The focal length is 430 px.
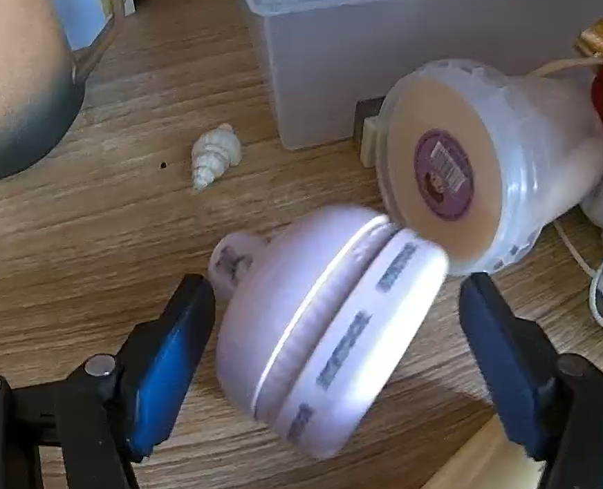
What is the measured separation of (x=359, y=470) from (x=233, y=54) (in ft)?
0.671

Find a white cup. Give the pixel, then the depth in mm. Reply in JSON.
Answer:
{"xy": [483, 159], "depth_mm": 104}

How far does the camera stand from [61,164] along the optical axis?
177 millimetres

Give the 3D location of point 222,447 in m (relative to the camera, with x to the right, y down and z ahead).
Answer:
(-0.025, 0.064, 0.120)

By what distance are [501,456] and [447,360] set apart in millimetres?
42

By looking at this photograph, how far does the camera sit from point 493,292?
9.9cm

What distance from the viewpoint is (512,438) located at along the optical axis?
76 mm

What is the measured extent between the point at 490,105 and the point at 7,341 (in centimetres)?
18.4

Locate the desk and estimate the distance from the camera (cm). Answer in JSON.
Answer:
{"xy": [62, 263], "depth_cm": 15.2}

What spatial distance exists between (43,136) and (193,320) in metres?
0.132

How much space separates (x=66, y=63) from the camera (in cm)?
16.6

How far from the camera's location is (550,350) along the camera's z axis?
0.254 feet

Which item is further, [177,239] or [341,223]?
[177,239]

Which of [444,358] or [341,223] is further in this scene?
[444,358]

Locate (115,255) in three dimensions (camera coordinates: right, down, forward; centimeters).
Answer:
(-7.2, 0.6, 15.4)

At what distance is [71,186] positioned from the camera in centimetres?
17.0

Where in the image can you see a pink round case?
(323, 339)

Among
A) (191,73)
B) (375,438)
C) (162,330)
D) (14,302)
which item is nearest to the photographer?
(162,330)

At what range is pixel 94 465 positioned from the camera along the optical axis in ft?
0.182

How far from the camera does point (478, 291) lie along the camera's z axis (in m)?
0.100
